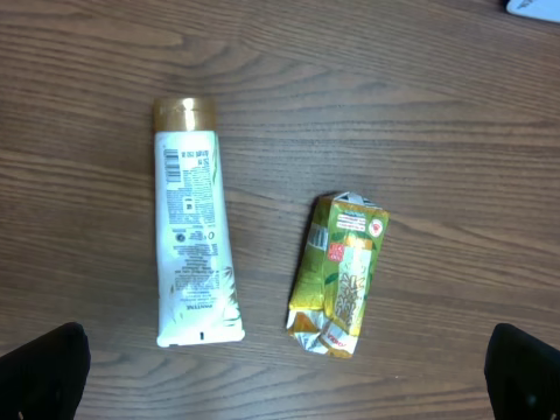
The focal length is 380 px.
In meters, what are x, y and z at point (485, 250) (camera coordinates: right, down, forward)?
(0.209, 0.041, 0.382)

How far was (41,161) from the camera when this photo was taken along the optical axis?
1.031 ft

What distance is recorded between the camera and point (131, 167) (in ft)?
1.066

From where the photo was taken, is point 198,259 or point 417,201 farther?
point 417,201

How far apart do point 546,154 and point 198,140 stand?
0.346m

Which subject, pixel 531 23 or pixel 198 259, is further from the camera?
pixel 531 23

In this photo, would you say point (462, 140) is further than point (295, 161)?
Yes

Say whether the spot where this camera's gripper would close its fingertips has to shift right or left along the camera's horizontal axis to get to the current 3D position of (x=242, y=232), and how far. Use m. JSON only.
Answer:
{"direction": "left", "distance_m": 0.033}

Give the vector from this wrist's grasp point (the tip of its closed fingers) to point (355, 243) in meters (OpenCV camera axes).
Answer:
(0.062, -0.007, 0.215)

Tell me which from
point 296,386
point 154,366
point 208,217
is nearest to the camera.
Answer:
point 208,217

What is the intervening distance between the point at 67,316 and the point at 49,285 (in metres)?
0.031

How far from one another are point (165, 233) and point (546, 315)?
15.75 inches

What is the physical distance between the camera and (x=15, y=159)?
1.021 ft

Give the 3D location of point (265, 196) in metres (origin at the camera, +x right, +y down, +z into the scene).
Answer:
(-0.013, -0.012, 0.344)

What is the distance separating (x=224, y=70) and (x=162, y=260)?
0.171 m

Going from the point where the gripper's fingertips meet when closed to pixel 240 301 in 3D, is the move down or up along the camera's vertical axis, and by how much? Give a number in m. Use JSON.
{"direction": "down", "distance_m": 0.051}

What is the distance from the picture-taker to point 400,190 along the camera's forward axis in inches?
14.29

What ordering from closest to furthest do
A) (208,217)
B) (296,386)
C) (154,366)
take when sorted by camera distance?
(208,217), (154,366), (296,386)

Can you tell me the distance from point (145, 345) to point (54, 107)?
21.9 centimetres

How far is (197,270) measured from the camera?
1.033 ft

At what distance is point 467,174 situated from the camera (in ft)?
1.219

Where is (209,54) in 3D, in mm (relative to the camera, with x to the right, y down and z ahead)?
(-61, -134, 326)

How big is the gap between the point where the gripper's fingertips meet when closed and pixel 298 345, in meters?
0.285

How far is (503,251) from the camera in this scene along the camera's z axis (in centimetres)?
38.5

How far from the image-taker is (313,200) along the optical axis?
35.1 centimetres

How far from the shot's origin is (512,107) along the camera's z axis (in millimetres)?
373

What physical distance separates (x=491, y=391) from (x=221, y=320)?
0.881ft
